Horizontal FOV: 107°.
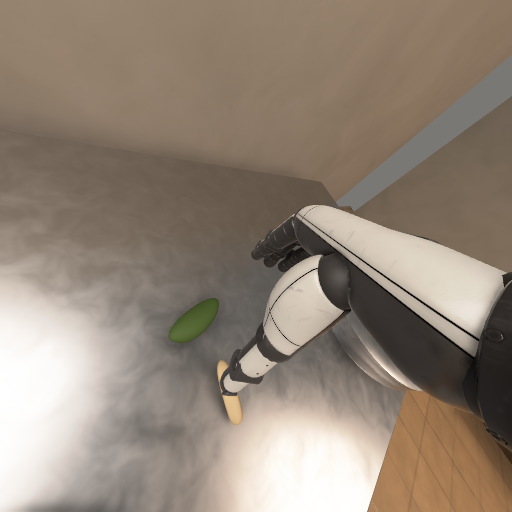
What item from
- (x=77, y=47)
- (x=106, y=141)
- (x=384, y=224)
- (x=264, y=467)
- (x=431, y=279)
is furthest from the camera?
(x=384, y=224)

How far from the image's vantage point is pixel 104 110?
55.5 centimetres

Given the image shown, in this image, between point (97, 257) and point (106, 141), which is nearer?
point (97, 257)

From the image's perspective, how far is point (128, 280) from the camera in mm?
382

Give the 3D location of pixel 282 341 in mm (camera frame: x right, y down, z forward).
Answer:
(17, 54, 118)

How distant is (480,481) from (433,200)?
10.589ft

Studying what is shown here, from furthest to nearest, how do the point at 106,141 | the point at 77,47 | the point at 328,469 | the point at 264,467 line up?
the point at 106,141 > the point at 77,47 > the point at 328,469 > the point at 264,467

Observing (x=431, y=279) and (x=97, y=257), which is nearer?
(x=431, y=279)

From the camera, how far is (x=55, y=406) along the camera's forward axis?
10.25 inches

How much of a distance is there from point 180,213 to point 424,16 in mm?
1234

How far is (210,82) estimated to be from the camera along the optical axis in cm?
61.3

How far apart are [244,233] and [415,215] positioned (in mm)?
3491

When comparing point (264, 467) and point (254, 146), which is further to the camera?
point (254, 146)

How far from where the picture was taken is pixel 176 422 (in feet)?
1.038

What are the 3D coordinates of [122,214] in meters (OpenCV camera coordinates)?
(-0.317, -0.099, 0.443)

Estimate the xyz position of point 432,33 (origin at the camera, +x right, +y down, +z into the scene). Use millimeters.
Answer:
(782, -986, 826)

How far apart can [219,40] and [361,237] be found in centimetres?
76.8

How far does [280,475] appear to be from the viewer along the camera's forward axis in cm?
35.6

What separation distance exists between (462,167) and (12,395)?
13.347ft

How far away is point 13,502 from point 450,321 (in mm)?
455

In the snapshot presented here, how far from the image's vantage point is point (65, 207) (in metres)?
0.387

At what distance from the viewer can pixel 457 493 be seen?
1.633 metres

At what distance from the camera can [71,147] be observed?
0.458 m
